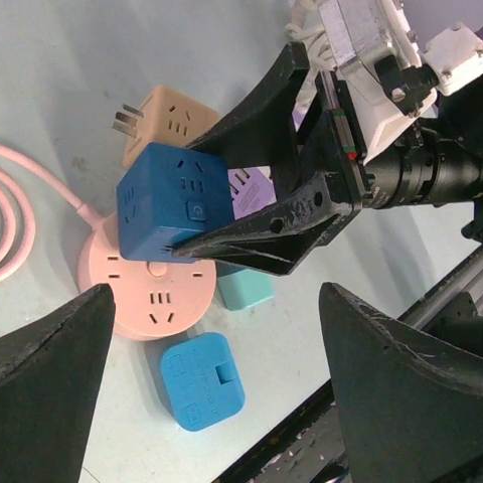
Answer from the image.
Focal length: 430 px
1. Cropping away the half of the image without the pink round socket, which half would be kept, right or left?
left
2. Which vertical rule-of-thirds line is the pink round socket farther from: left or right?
right
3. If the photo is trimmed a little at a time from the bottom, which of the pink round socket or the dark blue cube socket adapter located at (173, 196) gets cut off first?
the pink round socket
